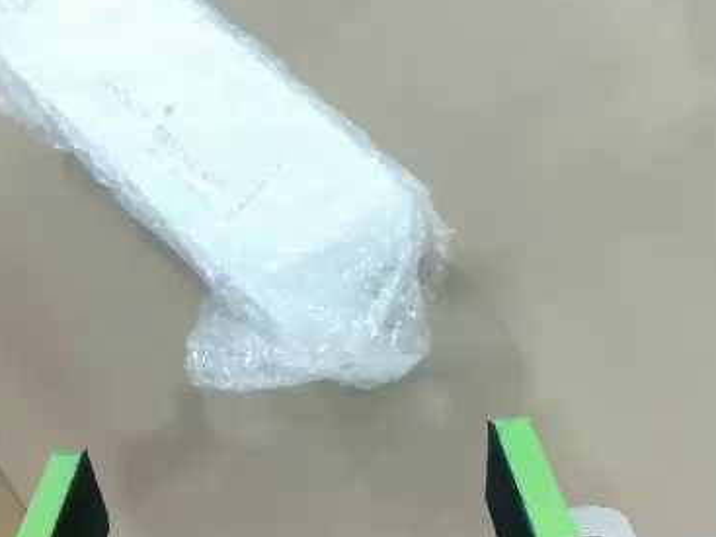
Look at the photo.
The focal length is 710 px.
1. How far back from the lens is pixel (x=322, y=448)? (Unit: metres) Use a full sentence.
From the viewpoint of this photo, pixel (x=322, y=448) is 0.245 metres away.
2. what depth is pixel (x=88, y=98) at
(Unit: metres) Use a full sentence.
The camera sees pixel (x=88, y=98) at a depth of 0.178 metres.
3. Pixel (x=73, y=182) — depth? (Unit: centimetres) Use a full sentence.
Pixel (x=73, y=182) is at a depth of 25.8 centimetres.
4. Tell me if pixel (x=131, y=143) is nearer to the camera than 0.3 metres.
Yes.
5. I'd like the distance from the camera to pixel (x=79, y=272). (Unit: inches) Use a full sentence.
Pixel (x=79, y=272) appears at a camera distance of 10.0 inches.
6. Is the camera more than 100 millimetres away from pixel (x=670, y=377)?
Yes.
